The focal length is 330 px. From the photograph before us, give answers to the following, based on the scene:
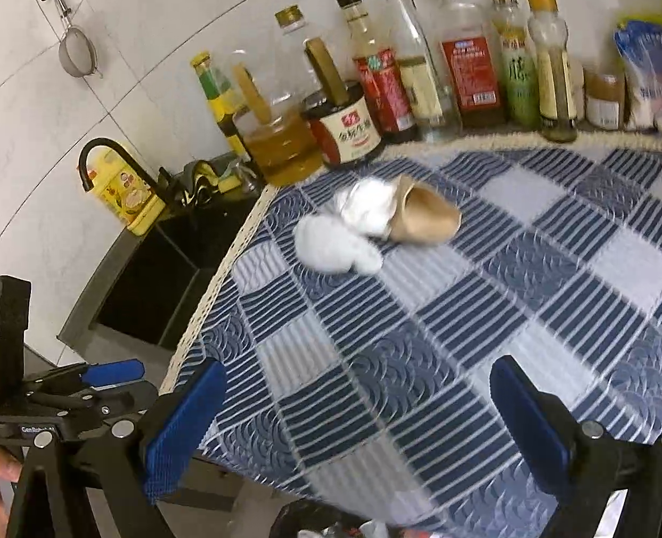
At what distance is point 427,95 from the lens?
36.4 cm

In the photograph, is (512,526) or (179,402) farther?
(512,526)

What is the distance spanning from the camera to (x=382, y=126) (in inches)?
17.87

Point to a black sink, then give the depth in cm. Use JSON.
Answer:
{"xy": [168, 280], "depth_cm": 78.6}

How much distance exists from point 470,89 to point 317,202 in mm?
269

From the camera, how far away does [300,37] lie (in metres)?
0.355

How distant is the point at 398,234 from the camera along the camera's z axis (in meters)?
0.313

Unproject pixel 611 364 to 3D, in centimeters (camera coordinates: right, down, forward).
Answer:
(20.3, 7.1, 16.6)

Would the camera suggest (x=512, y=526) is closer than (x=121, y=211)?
Yes

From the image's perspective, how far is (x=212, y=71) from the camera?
1.547 feet

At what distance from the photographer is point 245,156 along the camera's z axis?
0.573 meters

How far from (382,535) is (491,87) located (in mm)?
747

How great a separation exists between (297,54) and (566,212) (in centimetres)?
39.5

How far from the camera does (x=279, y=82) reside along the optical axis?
429 mm

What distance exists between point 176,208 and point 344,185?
0.487 metres

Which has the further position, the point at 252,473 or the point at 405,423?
the point at 252,473

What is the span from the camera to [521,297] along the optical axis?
9.35 inches

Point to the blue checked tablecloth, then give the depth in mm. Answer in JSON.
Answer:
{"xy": [520, 302], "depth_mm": 236}

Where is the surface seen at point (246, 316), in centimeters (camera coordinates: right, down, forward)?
(-9.9, 5.5, 37.2)
